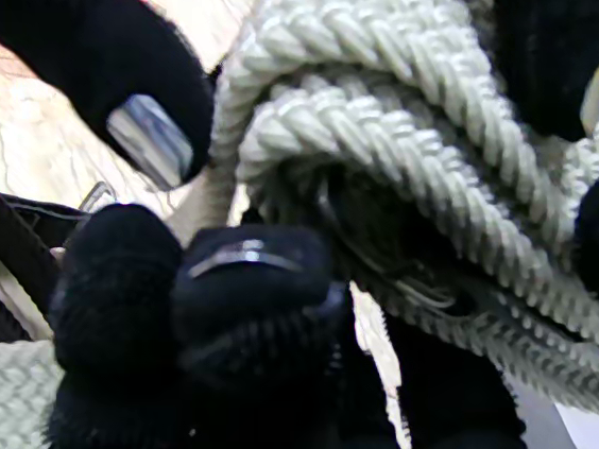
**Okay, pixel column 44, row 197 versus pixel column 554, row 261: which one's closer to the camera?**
pixel column 554, row 261

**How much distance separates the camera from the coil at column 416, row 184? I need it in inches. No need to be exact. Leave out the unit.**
4

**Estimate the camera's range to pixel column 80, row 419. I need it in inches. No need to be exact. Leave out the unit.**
3

